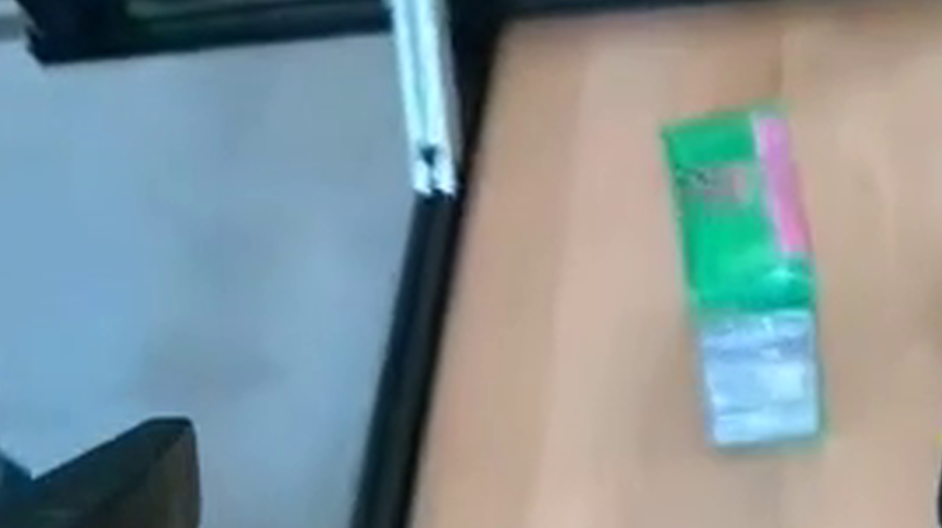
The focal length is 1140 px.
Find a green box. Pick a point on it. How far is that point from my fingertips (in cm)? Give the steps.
Where the fingertips would meet: pixel (584, 473), depth ≈ 10.9 cm
Green box: pixel (747, 253), depth ≈ 34.4 cm
Ahead = object depth - fingertip depth = 34.4 - 10.9 = 23.5 cm
Right of the fingertips ≈ 7.2 cm
Down from the fingertips ≈ -2.7 cm
Distance = √(ahead² + right² + down²) = √(23.5² + 7.2² + (-2.7)²) = 24.7 cm
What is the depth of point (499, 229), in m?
0.533
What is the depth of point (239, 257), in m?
1.697
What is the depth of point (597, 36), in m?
0.578
